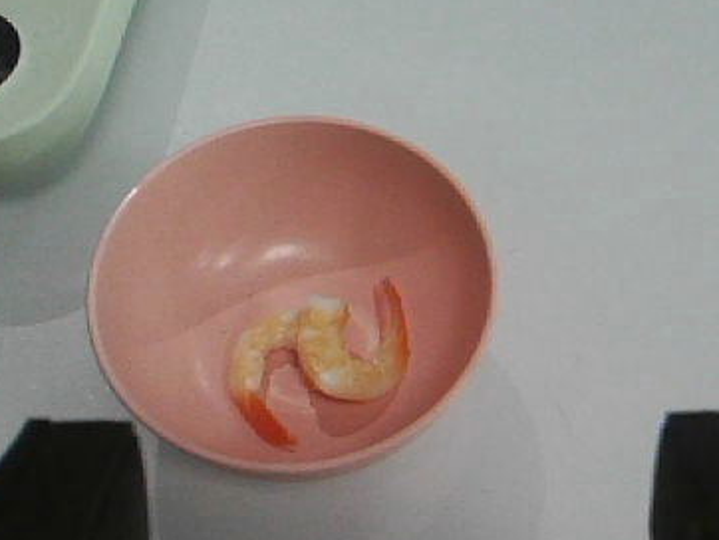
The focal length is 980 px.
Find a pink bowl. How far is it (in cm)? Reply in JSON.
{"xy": [269, 215], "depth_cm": 37.2}
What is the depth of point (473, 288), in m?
0.335
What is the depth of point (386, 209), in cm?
36.7
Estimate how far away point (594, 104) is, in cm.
44.2
